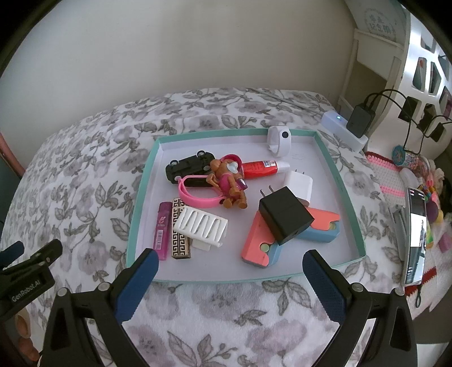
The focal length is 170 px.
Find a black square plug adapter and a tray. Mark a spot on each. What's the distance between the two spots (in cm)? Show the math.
Black square plug adapter: pixel (286, 217), depth ≈ 16.7 cm
Tray: pixel (222, 264), depth ≈ 19.4 cm
Gap in the image plane ≈ 8.8 cm
Depth gap = 19.4 − 16.7 = 2.7 cm
Distance = √(gap in the image plane² + depth gap²) = √(8.8² + 2.7²) = 9.2 cm
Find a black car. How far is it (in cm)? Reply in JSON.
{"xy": [195, 165], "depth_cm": 24.4}
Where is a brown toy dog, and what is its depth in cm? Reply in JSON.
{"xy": [226, 168], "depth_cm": 22.0}
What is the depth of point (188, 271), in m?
0.191
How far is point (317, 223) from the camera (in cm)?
19.2
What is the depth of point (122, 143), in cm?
32.4
